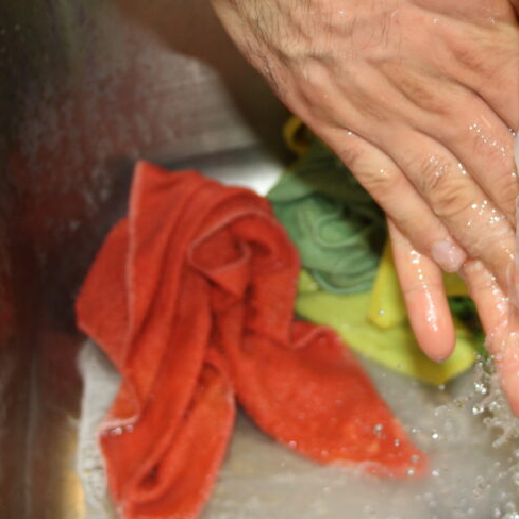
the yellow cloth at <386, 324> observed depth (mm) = 583
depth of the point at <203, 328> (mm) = 571
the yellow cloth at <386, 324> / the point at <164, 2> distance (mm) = 156
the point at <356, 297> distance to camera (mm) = 599
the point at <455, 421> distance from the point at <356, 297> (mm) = 65
